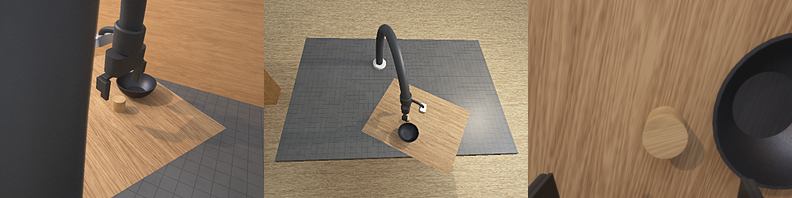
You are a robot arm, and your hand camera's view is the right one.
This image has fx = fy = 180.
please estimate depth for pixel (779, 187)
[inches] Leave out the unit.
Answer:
5.3
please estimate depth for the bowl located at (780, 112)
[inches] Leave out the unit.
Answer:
6.3
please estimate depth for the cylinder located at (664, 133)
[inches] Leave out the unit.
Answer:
5.4
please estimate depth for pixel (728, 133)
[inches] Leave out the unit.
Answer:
6.1
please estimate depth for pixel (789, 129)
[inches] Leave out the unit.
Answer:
6.4
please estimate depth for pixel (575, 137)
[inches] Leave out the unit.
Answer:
6.9
